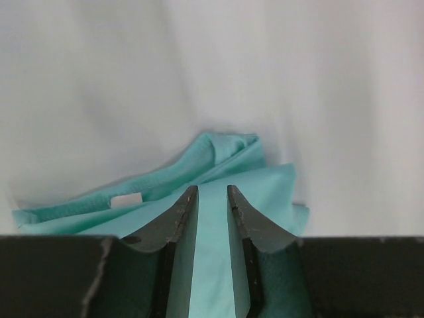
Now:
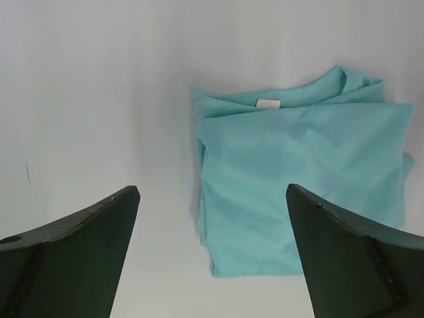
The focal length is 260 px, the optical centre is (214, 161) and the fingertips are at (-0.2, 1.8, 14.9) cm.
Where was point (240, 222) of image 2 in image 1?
out of view
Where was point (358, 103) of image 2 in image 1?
[236, 173]
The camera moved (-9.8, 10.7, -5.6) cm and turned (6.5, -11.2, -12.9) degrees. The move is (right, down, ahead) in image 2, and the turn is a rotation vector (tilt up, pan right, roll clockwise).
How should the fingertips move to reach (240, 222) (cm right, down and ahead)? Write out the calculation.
In image 1: out of view, so can't triangulate
Depth by eye ≈ 26.9 cm
Right of the camera = (x − centre x) × depth / focal length = (240 − 214) × 26.9 / 260 = 2.7 cm
Down from the camera = (y − centre y) × depth / focal length = (222 − 161) × 26.9 / 260 = 6.3 cm
From the fingertips = (right, down, depth) − fingertips = (2.7, 6.3, 26.9) − (-0.2, 1.8, 14.9) = (2.9, 4.5, 12.0) cm
Would closing now pinch that exact spot? no
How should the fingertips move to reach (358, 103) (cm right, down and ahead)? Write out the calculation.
In image 1: (236, 173)
Lens distortion: small
Corrected for the turn = (236, 173) rotated by (-6.5, 11.2, 12.9) degrees = (282, 214)
Disparity in y = 214 − 103 = 111 px
Pixels from centre = 214 − 161 = 53 px
Depth = (focal length × move down − pixels from centre × move ahead) / disparity = (260 × 10.7 − 53 × (-5.6)) / 111 = (2782 − (-296.8)) / 111 = 3078.8 / 111 = 27.7 cm
Right of the camera ≈ 15.6 cm
Down from the camera ≈ -6.3 cm
From the fingertips = (right, down, depth) − fingertips = (15.6, -6.3, 27.7) − (-0.2, 1.8, 14.9) = (15.8, -8.1, 12.8) cm
Would closing now pinch that exact spot? no
